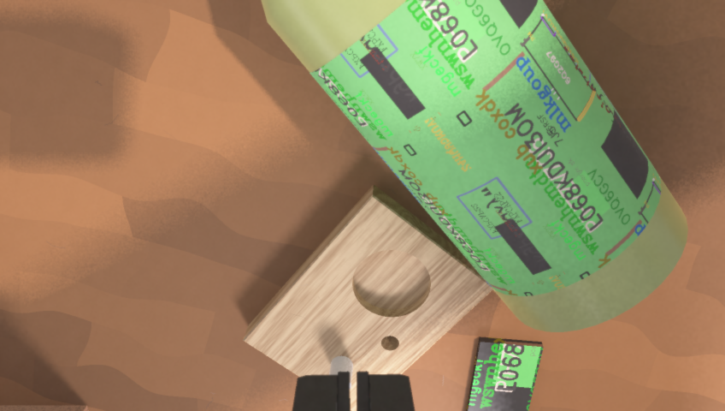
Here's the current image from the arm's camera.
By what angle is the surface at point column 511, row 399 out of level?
0°
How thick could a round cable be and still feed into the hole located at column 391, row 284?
0.028 m
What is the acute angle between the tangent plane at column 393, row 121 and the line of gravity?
58°
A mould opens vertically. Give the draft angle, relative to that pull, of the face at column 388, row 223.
90°
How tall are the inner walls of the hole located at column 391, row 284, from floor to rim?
0.005 m
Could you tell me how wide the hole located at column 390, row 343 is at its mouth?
0.007 m
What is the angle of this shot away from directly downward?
25°
